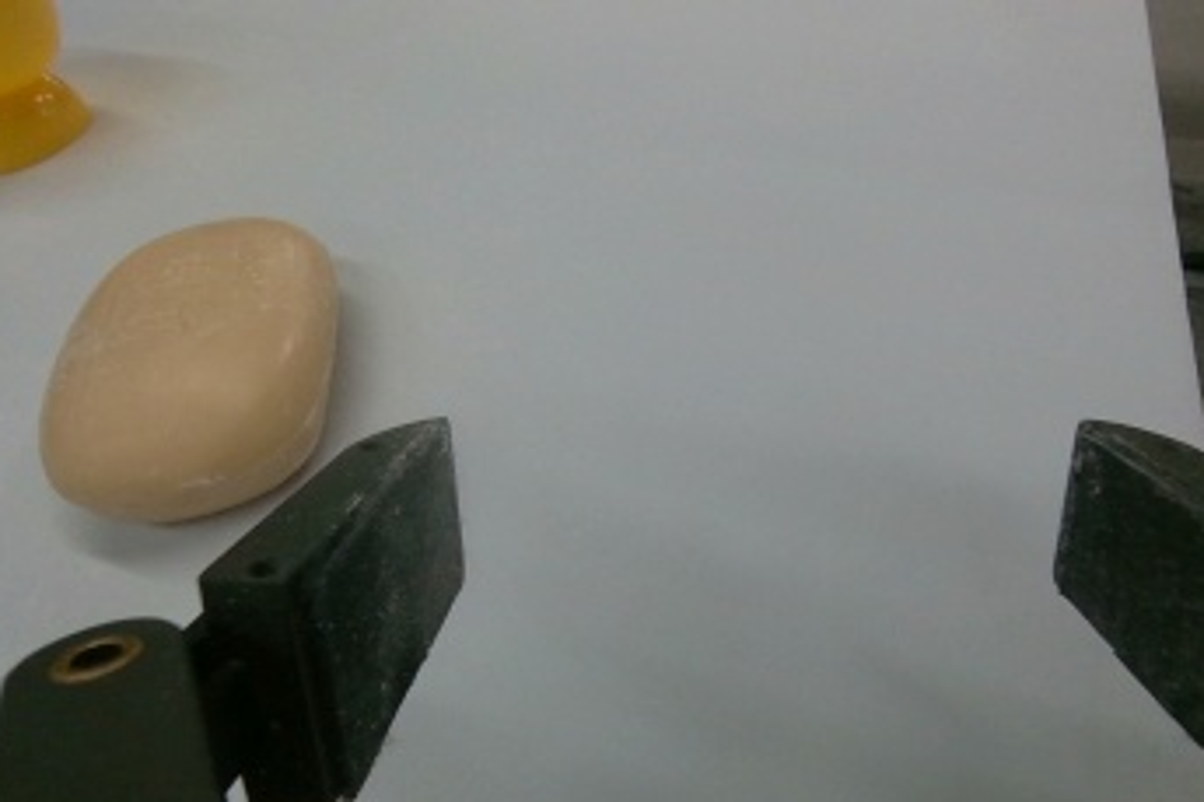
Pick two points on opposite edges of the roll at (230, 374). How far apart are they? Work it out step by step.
Physical size ≈ 5.5 cm
Edges: (63, 347), (329, 391)
Apparent size = √((329 - 63)² + (391 - 347)²) = 270 px
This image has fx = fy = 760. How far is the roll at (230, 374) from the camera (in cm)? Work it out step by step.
Distance = focal length × physical size / apparent size = 760 × 5.5 / 270 = 15.5 cm
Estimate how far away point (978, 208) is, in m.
0.208
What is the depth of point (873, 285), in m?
0.190
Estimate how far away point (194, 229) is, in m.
0.186
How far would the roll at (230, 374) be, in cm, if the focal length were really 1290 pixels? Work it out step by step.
Distance = focal length × physical size / apparent size = 1290 × 5.5 / 270 = 26.3 cm
